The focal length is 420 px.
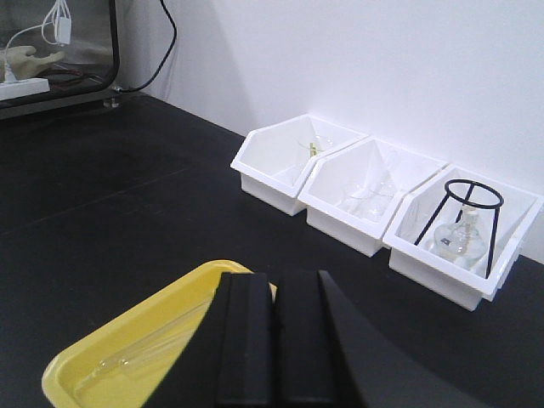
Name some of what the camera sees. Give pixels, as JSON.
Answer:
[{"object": "black ring stand", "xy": [493, 241]}]

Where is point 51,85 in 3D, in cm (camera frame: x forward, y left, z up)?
(105.6, 55.1, 26.3)

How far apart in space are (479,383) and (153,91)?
110.6 cm

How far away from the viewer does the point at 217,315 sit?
0.317 feet

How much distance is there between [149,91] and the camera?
1272 millimetres

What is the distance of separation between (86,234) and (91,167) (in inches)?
9.27

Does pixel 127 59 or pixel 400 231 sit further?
pixel 127 59

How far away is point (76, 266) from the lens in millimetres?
592

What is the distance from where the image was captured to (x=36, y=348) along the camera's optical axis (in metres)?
0.471

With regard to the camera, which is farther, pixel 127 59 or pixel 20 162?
pixel 127 59

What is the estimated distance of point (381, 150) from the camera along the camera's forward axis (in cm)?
82.4

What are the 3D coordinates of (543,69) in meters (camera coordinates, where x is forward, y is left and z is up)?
(0.624, -0.400, 0.180)

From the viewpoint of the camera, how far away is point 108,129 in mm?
1026

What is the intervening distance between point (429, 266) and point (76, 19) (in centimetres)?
95.1

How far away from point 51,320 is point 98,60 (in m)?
0.775

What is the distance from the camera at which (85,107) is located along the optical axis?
3.690 ft

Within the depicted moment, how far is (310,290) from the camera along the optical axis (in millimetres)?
111

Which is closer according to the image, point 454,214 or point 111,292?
point 111,292
